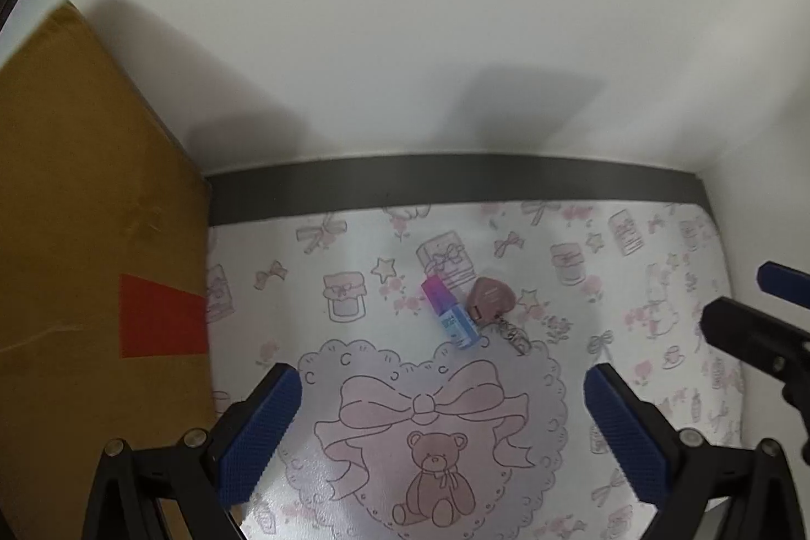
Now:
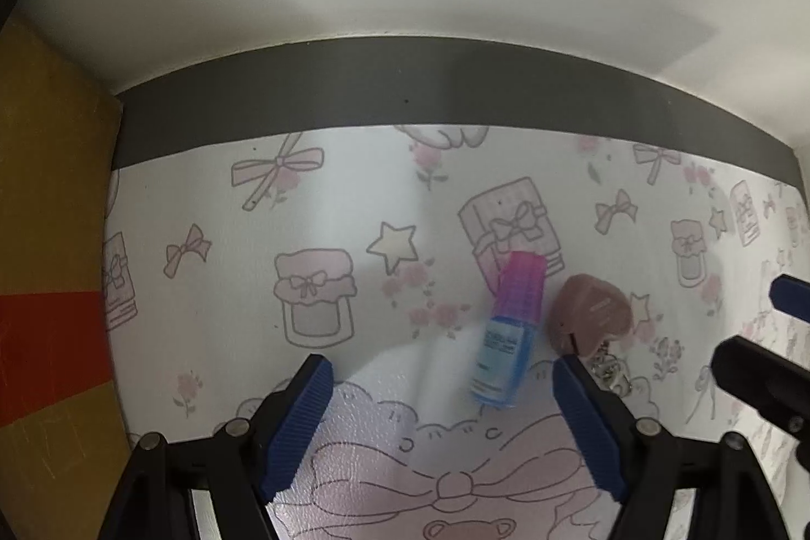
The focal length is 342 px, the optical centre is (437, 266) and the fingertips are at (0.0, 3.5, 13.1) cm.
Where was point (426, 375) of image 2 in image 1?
[403, 335]
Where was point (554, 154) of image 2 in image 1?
[468, 216]
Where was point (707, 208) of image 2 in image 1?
[584, 234]
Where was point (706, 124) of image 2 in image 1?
[584, 178]
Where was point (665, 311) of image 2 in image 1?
[550, 300]
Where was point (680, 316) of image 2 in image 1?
[564, 303]
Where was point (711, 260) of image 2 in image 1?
[590, 267]
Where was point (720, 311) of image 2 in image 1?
[602, 299]
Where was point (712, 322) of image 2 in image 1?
[594, 307]
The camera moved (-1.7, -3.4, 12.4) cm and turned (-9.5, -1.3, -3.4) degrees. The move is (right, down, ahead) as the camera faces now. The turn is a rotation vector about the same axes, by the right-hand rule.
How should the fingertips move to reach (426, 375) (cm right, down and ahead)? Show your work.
In image 1: (403, 335)
Lens distortion: small
With the camera's turn undone = (403, 335) rotated by (9.5, 1.3, 3.4) degrees = (409, 275)
Parallax in y = 275 − 375 = -100 px
Pixels from centre = 275 − 266 = 9 px
Depth = (focal length × move down − pixels from centre × move ahead) ÷ parallax = (342 × (-3.4) − 9 × 12.4) ÷ (-100) = (-1162.8 − 111.6) ÷ (-100) = -1274.4 ÷ (-100) = 12.7 cm
Right of the camera ≈ -0.4 cm
Down from the camera ≈ 4.2 cm
From the fingertips = (right, down, depth) − fingertips = (-0.4, 4.2, 12.7) − (0.0, 3.5, 13.1) = (-0.4, 0.7, -0.4) cm
Would closing now pinch that exact spot? yes
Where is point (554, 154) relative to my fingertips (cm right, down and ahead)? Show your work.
In image 1: (468, 216)
Lens distortion: too large to triangulate
Depth ≈ 13.7 cm
Right of the camera ≈ 5.1 cm
Down from the camera ≈ -4.9 cm
From the fingertips = (right, down, depth) − fingertips = (5.1, -4.9, 13.7) − (0.0, 3.5, 13.1) = (5.1, -8.4, 0.6) cm
Would closing now pinch that exact spot? no
